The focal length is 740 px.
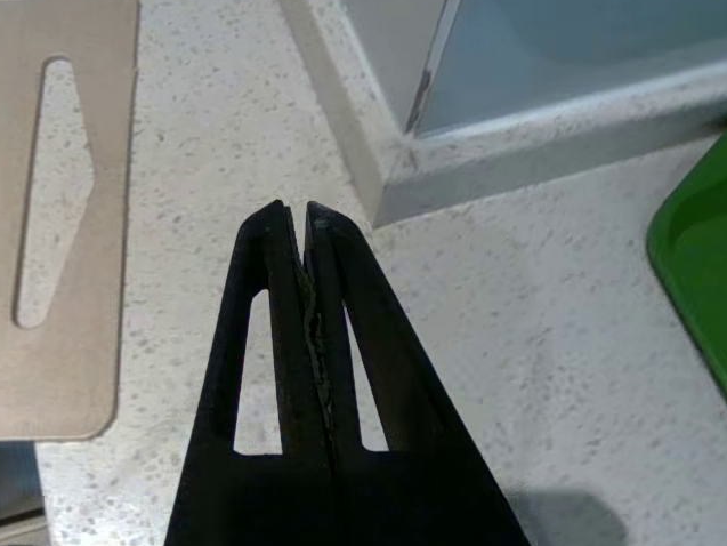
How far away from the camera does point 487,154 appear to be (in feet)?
1.113

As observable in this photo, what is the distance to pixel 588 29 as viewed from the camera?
29.3 centimetres

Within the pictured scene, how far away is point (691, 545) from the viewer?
1.055 feet

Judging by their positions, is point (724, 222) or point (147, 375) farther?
point (724, 222)

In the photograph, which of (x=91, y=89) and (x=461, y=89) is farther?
(x=91, y=89)

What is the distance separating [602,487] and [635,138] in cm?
16.4

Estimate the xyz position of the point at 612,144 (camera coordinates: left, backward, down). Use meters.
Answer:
(-0.116, -0.374, -0.062)

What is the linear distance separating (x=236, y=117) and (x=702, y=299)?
0.241 m

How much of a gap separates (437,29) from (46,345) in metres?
0.213

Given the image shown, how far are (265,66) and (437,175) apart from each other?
0.127 metres

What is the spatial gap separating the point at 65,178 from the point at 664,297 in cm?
29.5

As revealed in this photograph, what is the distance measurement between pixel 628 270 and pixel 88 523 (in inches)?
10.66

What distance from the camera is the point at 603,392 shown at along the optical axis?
1.134 ft

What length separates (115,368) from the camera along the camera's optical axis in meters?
0.315

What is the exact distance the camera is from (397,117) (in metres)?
0.329

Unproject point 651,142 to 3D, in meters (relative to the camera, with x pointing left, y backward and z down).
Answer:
(-0.138, -0.389, -0.065)

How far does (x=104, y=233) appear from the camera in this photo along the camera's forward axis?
342 millimetres

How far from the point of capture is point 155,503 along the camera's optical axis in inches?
11.47

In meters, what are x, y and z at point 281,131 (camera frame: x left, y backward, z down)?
(0.044, -0.382, -0.074)

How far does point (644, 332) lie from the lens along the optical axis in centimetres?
36.1
